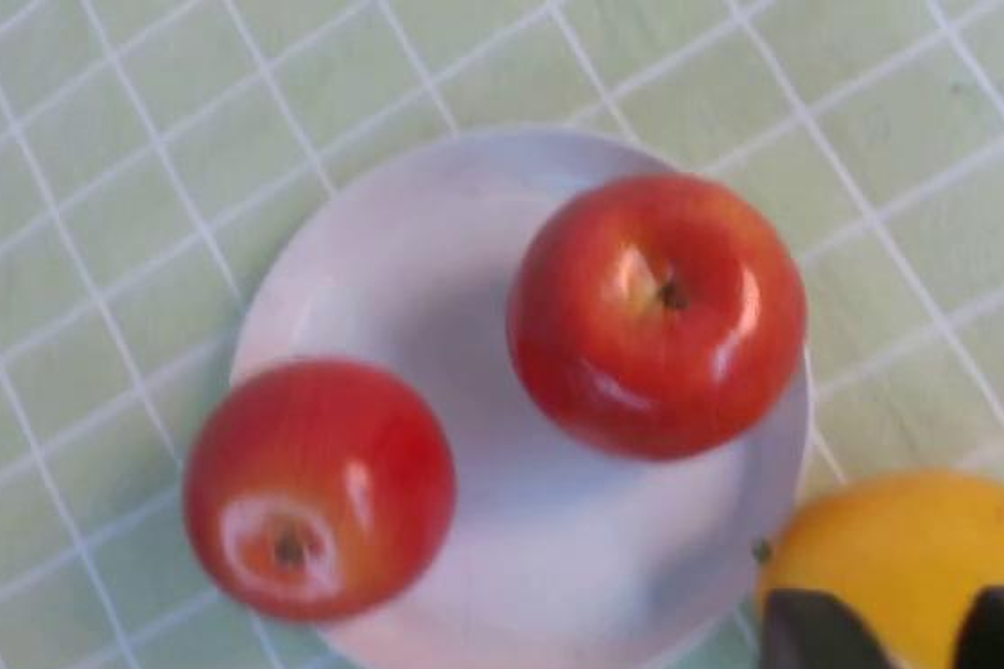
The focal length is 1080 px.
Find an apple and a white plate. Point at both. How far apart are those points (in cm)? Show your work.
Apple: at (320, 483), depth ≈ 28.6 cm
White plate: at (587, 565), depth ≈ 34.3 cm
Offset in the image plane ≈ 8.1 cm
Depth offset = 34.3 − 28.6 = 5.7 cm
Straight-line distance = √(offset in the image plane² + depth offset²) = √(8.1² + 5.7²) = 9.9 cm
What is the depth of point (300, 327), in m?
0.38
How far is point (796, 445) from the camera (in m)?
0.32
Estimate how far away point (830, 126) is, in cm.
33.9
